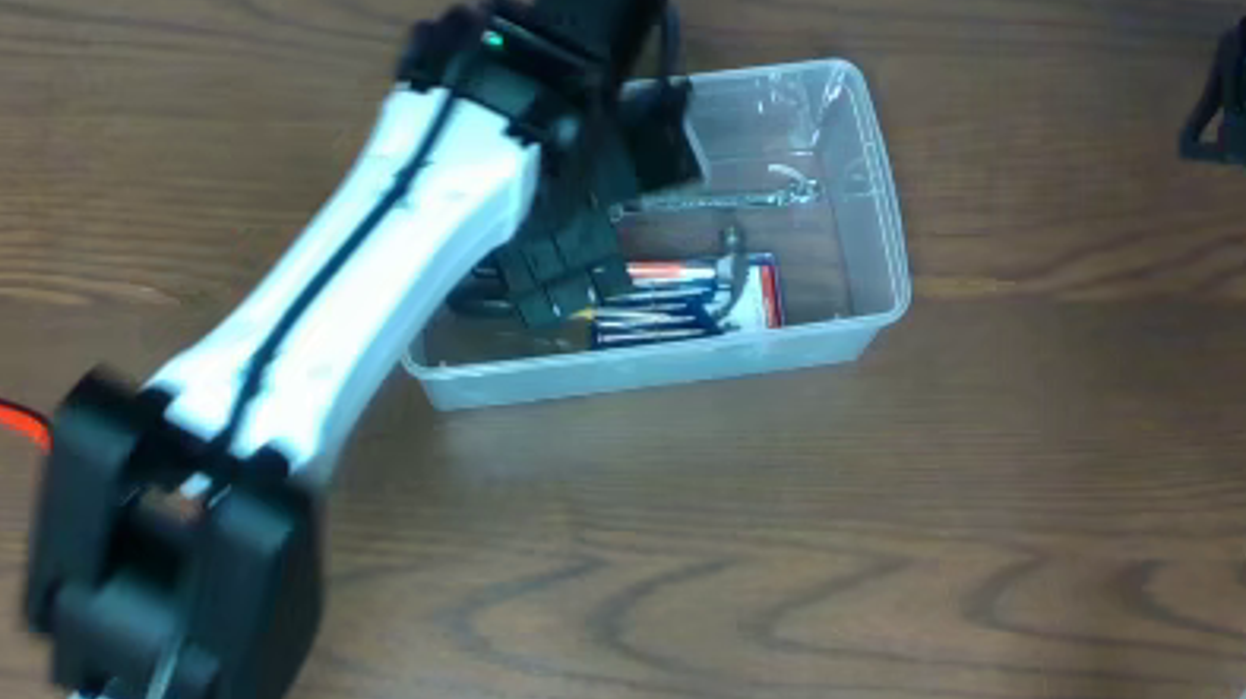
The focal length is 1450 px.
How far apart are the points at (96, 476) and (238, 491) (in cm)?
5.0
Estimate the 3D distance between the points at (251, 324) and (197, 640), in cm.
11.0
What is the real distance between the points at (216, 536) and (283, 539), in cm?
2.4
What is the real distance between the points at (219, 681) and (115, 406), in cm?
10.0
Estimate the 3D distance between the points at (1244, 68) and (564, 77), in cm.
33.0
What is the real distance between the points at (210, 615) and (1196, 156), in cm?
53.7
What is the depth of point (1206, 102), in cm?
71.4
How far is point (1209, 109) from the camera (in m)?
0.717
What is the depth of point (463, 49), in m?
0.583
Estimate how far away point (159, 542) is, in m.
0.520
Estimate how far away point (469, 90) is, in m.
0.571
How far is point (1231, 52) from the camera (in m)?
0.672
